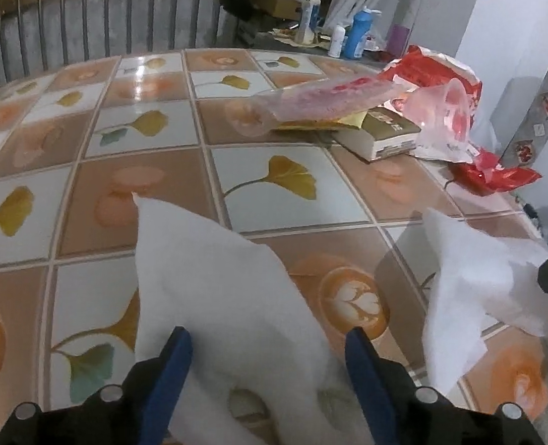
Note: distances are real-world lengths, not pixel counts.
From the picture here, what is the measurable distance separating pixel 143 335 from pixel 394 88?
0.27 m

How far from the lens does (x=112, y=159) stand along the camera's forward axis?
0.21 m

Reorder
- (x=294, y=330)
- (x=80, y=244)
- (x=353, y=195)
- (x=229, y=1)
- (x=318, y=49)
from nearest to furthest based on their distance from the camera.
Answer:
(x=294, y=330) < (x=80, y=244) < (x=353, y=195) < (x=318, y=49) < (x=229, y=1)

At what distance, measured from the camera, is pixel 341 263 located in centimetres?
17.2

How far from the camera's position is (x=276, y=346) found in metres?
0.12

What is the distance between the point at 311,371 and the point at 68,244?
0.14 meters

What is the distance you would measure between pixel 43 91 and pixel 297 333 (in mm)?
424

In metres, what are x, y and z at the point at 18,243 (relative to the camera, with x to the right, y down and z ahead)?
(-0.154, 0.007, 0.141)

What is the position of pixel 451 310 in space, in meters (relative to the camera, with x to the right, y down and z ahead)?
(0.098, 0.045, 0.145)

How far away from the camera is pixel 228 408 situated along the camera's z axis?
4.16 inches

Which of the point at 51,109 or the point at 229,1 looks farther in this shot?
the point at 229,1

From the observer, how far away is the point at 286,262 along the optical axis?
0.17 metres

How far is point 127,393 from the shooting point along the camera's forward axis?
6.7 centimetres

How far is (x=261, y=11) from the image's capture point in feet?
4.57

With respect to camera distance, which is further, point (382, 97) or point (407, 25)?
point (407, 25)

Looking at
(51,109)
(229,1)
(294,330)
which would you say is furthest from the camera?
(229,1)

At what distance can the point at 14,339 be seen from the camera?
102mm

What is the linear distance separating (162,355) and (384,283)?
0.417ft

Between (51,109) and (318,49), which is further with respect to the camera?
(318,49)

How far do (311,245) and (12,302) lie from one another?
0.560 ft

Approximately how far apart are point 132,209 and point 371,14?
3.277 ft

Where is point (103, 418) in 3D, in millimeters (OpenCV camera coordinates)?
(-41, 46, 55)

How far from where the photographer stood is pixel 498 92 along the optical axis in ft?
4.00
